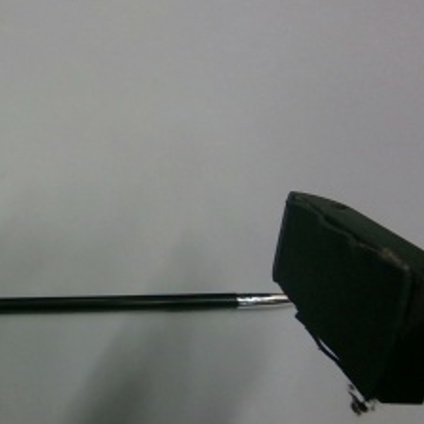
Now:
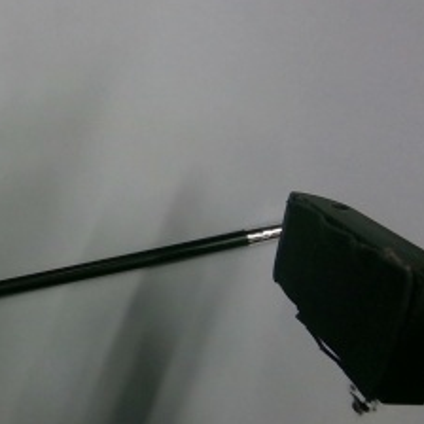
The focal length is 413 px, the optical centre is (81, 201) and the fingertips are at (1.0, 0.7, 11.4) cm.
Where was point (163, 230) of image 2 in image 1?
[160, 279]
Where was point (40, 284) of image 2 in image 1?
[39, 308]
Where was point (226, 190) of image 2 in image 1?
[221, 255]
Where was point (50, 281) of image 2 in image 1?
[48, 306]
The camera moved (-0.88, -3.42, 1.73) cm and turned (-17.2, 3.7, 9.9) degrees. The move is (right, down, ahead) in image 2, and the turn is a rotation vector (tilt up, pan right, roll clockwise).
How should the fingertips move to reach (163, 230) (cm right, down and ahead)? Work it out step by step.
Same point in image 1: (160, 279)
Lens distortion: small
Without the rotation = (160, 279) rotated by (17.2, -3.7, -9.9) degrees = (134, 142)
Shift in y = 142 - 230 = -88 px
Pixels from centre = 142 - 201 = -59 px
Depth = (focal length * move down - pixels from centre * move ahead) / shift = (413 * (-3.42) - (-59) * 1.73) / (-88) = (-1412.46 - (-102.07)) / (-88) = -1310.39 / (-88) = 14.9 cm
Right of the camera = (x - centre x) * depth / focal length = (163 - 81) * 14.9 / 413 = 3.0 cm
Down from the camera = (y - centre y) * depth / focal length = (230 - 201) * 14.9 / 413 = 1.0 cm
From the fingertips = (right, down, depth) - fingertips = (3.0, 1.0, 14.9) - (1.0, 0.7, 11.4) = (2.0, 0.3, 3.5) cm
Between the fingers? no
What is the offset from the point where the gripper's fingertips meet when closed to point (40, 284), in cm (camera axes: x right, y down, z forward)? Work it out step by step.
Same point in image 1: (39, 308)
Lens distortion: small
Without the rotation = (39, 308) rotated by (17.2, -3.7, -9.9) degrees = (22, 190)
Shift in y = 190 - 284 = -94 px
Pixels from centre = 190 - 201 = -11 px
Depth = (focal length * move down - pixels from centre * move ahead) / shift = (413 * (-3.42) - (-11) * 1.73) / (-94) = (-1412.46 - (-19.03)) / (-94) = -1393.43 / (-94) = 14.8 cm
Right of the camera = (x - centre x) * depth / focal length = (40 - 81) * 14.8 / 413 = -1.5 cm
Down from the camera = (y - centre y) * depth / focal length = (284 - 201) * 14.8 / 413 = 3.0 cm
From the fingertips = (right, down, depth) - fingertips = (-1.5, 3.0, 14.8) - (1.0, 0.7, 11.4) = (-2.5, 2.3, 3.4) cm
Between the fingers? no
